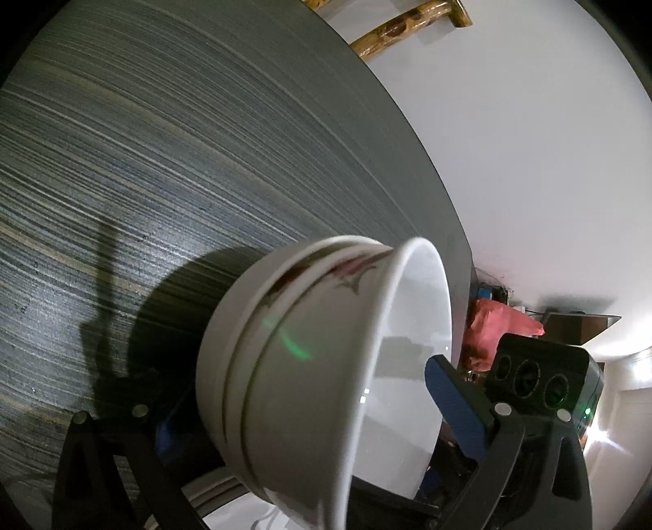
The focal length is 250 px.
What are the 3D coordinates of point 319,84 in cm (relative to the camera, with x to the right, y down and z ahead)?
(-0.1, -14.0, 13.9)

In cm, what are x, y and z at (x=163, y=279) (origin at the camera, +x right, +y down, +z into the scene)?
(-6.2, 0.0, 8.4)

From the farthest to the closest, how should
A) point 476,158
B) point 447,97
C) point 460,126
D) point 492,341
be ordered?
point 492,341
point 476,158
point 460,126
point 447,97

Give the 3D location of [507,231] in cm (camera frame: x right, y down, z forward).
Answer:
(61.1, -16.1, 65.2)

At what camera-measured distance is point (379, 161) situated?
19.6 cm

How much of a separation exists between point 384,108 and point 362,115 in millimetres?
60

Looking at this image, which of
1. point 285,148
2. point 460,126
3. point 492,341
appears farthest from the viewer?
point 492,341

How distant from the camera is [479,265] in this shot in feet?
3.102

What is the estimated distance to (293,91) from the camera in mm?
123

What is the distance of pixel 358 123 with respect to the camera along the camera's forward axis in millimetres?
173

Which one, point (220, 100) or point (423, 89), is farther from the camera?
point (423, 89)

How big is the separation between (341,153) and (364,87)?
3.95 inches

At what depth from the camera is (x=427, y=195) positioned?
287 millimetres

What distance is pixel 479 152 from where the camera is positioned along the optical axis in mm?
430

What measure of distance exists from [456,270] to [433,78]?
357mm

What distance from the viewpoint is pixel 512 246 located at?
0.713m

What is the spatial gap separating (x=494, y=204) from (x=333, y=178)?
650mm

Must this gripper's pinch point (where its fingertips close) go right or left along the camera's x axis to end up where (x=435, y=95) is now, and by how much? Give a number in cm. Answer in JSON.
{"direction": "right", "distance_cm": 21.5}

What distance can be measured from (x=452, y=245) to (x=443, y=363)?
339 mm

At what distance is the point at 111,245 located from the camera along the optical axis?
67 mm

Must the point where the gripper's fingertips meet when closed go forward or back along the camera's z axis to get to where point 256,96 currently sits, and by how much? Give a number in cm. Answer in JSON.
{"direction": "back", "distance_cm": 2.5}

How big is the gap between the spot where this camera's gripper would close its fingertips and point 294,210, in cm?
7.4

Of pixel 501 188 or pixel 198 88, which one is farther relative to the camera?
pixel 501 188

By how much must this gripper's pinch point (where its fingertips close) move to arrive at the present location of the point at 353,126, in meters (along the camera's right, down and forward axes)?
(0.025, -0.154, 0.037)

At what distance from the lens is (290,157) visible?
0.416ft

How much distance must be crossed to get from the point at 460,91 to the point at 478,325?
1.067 metres
